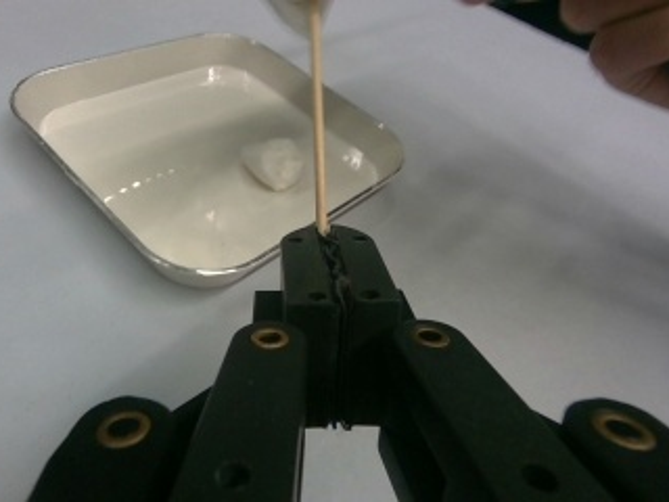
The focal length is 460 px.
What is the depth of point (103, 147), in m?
0.218
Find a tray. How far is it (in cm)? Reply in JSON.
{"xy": [76, 78], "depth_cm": 23.1}
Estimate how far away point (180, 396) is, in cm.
15.0
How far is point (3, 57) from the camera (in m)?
0.254
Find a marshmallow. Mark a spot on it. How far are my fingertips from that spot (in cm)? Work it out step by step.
Where the fingertips would meet: pixel (318, 281), depth ≈ 11.4 cm
Marshmallow: pixel (274, 166), depth ≈ 22.5 cm
Forward = object depth - fingertip depth = 22.5 - 11.4 = 11.1 cm
Right of the fingertips ≈ -1.2 cm
Down from the fingertips ≈ -5.0 cm
Straight-line distance = √(forward² + right² + down²) = √(11.1² + (-1.2)² + (-5.0)²) = 12.2 cm
